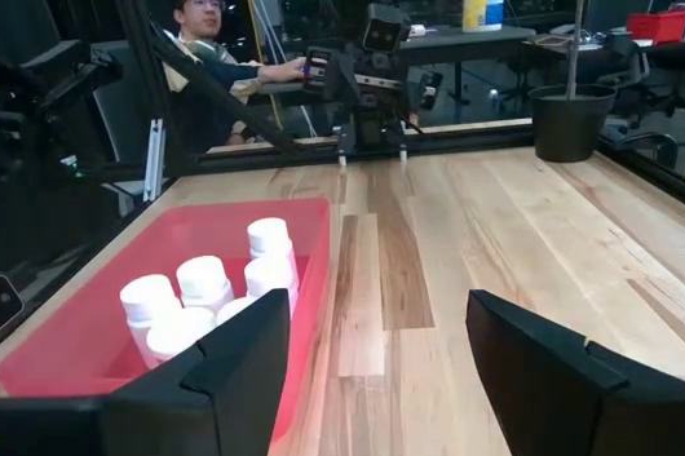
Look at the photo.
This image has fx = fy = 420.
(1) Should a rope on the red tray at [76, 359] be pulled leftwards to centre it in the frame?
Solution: no
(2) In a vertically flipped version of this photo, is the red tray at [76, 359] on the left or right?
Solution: left
